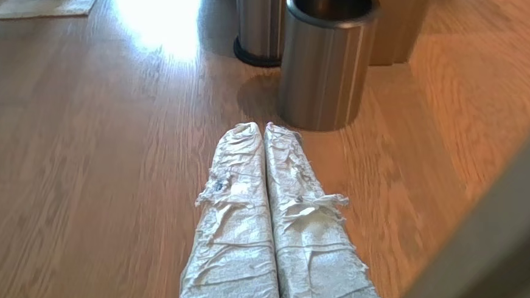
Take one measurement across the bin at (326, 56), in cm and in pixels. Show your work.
Actual size ~ 19.8 cm
Opposite edges: (284, 53), (369, 60)
Apparent size = sqrt((369 - 284)**2 + (60 - 53)**2) = 85 px
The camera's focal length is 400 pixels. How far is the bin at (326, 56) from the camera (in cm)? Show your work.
Depth = focal length * actual size / apparent size = 400 * 19.8 / 85 = 93.2 cm
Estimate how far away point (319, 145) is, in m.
1.008
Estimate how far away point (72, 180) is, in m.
0.974
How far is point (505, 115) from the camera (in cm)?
104.6
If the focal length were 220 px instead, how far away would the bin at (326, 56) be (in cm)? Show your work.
Depth = focal length * actual size / apparent size = 220 * 19.8 / 85 = 51.2 cm
